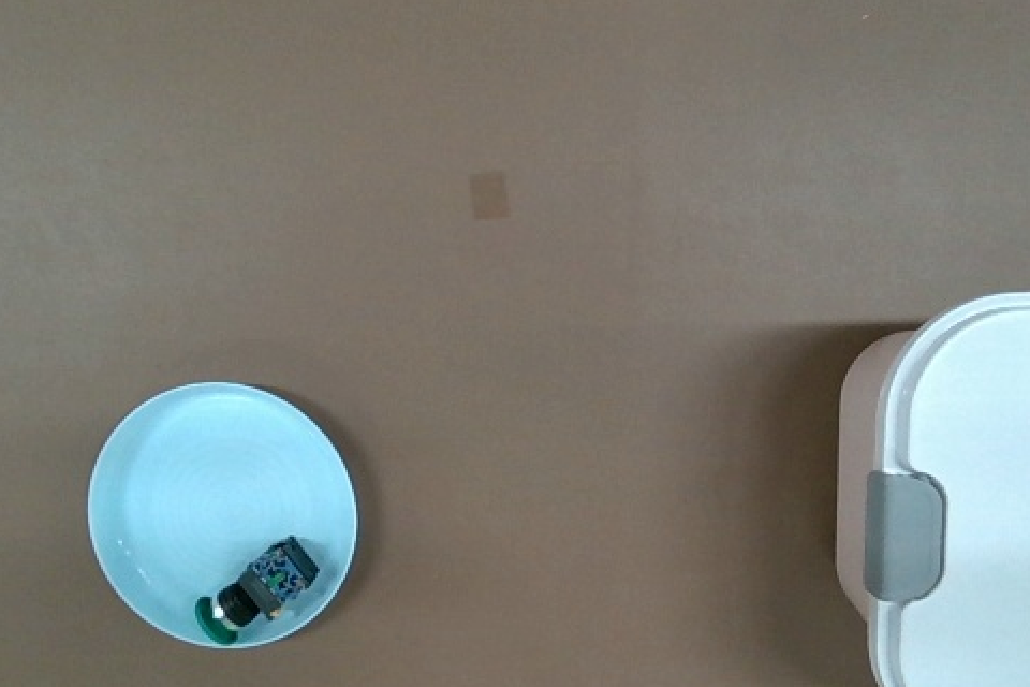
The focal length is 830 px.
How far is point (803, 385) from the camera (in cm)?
55.2
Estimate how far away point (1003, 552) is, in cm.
41.1
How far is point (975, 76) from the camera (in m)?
0.525
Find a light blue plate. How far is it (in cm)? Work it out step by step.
Position in the image: (217, 469)
Endpoints: (89, 515), (355, 515)
Span in pixels = 355 - 89 = 266 px
Real span ≈ 18.6 cm
Distance = focal length × real span / span in pixels = 830 × 18.6 / 266 = 58.0 cm
